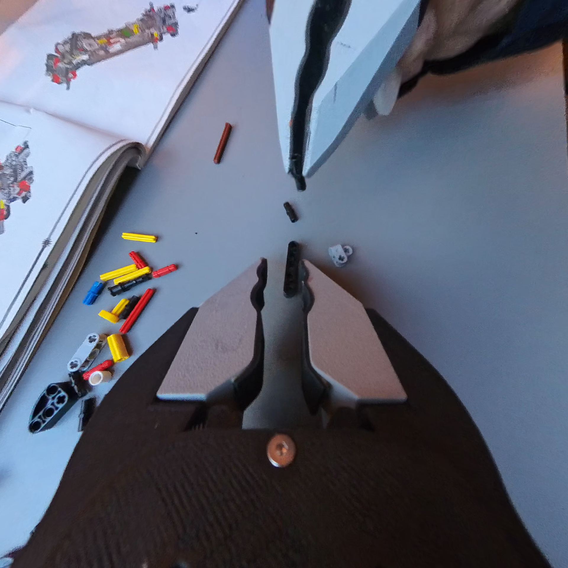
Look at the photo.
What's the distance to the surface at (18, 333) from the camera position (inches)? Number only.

5.5

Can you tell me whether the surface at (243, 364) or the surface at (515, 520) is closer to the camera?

surface at (515, 520)

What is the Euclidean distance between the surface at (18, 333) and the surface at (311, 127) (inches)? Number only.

7.7

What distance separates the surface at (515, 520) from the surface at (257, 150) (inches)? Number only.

9.0

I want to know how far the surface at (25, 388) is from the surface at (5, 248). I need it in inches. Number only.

3.4

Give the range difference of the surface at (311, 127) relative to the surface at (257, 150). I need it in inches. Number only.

-4.0

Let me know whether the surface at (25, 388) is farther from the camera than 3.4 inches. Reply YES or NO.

YES

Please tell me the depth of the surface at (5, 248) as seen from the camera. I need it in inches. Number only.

5.9

